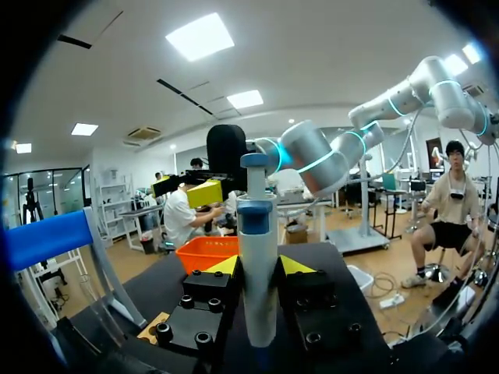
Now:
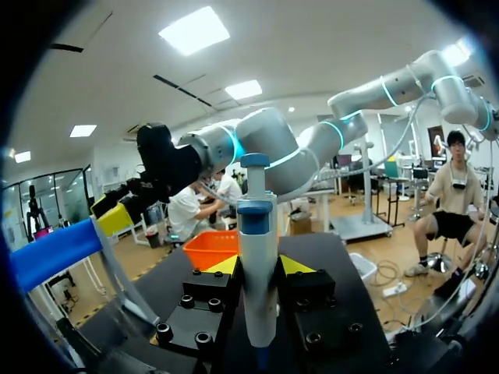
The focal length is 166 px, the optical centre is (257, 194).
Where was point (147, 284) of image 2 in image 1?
[137, 286]
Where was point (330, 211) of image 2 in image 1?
[326, 224]
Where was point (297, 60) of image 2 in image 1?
[299, 71]
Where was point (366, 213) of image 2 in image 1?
[363, 226]
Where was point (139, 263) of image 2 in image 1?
[131, 267]
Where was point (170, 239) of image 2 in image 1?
[164, 246]
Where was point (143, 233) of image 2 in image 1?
[137, 238]
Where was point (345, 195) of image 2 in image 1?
[341, 208]
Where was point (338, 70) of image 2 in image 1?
[339, 83]
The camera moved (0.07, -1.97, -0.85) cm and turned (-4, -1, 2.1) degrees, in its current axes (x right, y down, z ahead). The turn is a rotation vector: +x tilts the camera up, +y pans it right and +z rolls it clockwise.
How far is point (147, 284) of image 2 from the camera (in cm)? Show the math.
Match in image 1: (137, 286)
Lens distortion: too large to triangulate
Depth by eye ≈ 39.2 cm
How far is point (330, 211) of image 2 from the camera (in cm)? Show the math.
Match in image 1: (326, 224)
Lens distortion: too large to triangulate
Depth by eye ≈ 319.5 cm
